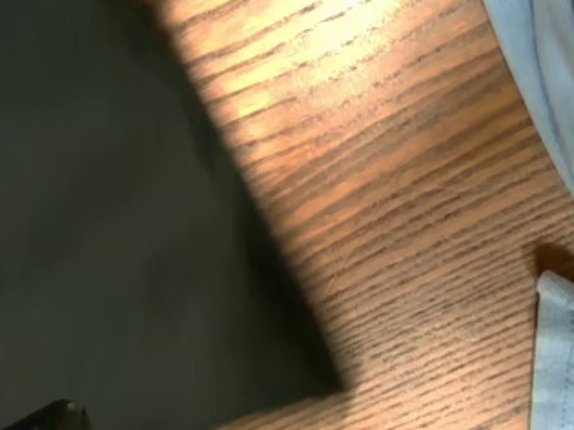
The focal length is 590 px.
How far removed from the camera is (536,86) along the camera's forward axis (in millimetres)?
133

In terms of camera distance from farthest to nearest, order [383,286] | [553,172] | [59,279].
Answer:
[59,279], [383,286], [553,172]

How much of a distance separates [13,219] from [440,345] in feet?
0.429

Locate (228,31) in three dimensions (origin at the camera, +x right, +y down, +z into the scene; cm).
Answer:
(-1.4, -4.6, 15.2)

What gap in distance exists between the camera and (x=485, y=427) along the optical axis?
169 mm

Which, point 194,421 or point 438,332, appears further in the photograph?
point 194,421

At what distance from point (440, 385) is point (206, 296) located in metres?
0.073

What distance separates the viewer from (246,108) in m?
0.157

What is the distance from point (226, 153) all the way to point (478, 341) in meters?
0.087

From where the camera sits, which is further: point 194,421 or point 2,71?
point 194,421

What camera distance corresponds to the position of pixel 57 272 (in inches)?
7.34

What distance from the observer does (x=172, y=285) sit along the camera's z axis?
0.179m

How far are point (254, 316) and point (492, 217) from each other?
0.243 feet

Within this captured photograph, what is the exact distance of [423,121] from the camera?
0.483ft

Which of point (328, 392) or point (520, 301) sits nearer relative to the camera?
point (520, 301)

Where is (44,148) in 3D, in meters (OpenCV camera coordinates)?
(-0.068, -0.019, 0.175)

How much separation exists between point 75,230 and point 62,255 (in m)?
0.010

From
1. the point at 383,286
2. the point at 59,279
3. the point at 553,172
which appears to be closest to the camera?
the point at 553,172

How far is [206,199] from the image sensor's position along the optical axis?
0.168 meters

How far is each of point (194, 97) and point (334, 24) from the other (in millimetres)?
42

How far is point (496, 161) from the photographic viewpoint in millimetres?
146

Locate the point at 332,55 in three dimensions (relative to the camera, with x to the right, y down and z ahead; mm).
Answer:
(12, -40, 148)

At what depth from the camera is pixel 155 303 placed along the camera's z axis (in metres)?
0.182
